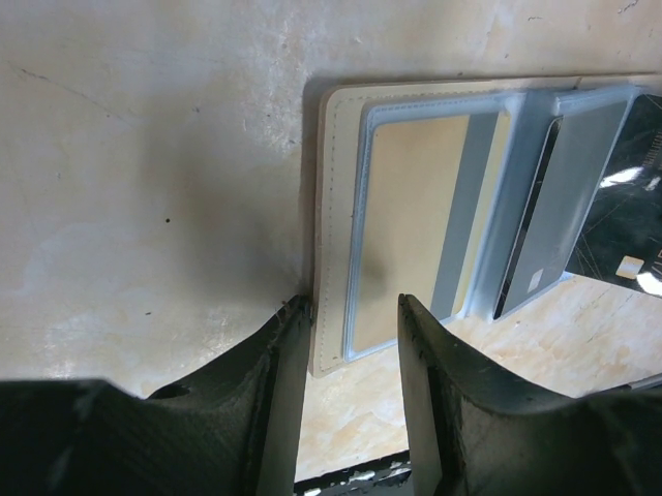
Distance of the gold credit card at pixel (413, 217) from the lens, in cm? 15 cm.
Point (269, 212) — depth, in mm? 129 mm.
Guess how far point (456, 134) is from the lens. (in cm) 14 cm.
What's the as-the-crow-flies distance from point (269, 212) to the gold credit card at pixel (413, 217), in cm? 5 cm.
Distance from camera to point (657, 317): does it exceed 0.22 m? Yes.
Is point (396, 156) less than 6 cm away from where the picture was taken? No.
